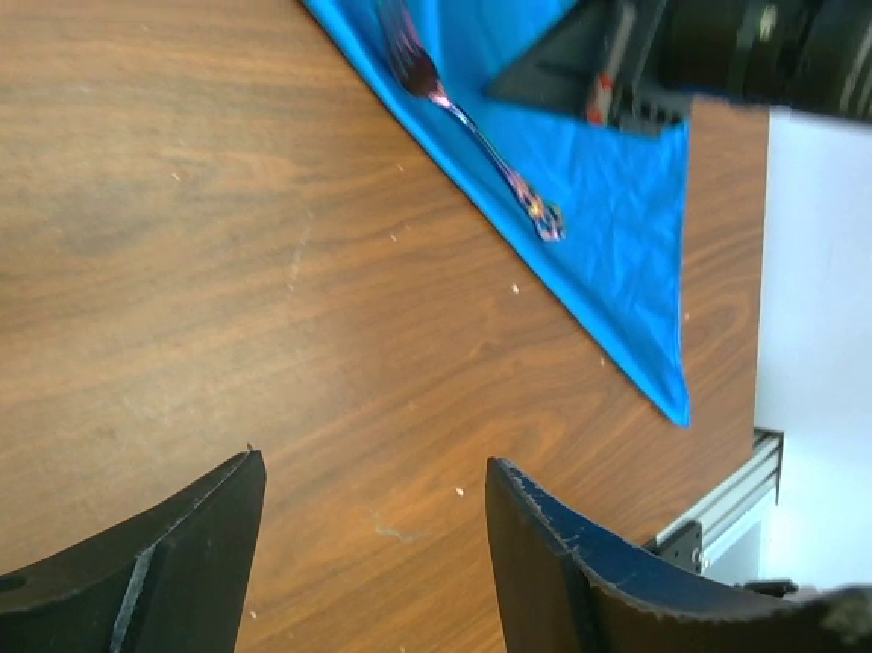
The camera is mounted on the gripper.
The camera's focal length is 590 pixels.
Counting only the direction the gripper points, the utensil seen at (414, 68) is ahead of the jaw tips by 0.244 m.
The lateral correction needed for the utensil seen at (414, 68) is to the right.
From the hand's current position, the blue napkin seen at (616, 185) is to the right.
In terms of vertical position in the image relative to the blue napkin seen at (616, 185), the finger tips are further down.
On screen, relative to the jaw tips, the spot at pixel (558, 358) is higher.
